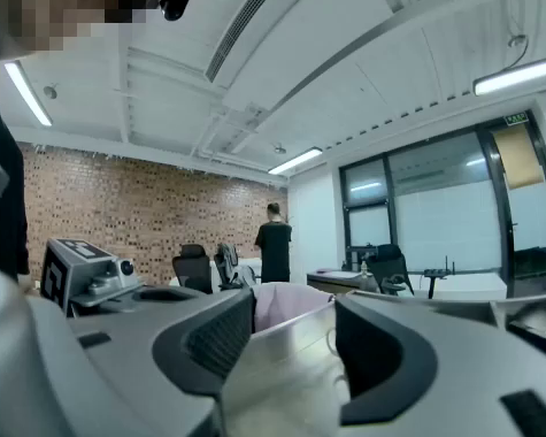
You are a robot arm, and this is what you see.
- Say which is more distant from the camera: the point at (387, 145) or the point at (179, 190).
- The point at (179, 190) is further away.
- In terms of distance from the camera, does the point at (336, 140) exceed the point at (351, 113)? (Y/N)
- Y.
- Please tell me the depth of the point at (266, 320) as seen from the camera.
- Depth: 58 centimeters.
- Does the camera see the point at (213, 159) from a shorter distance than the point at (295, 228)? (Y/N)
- Y.
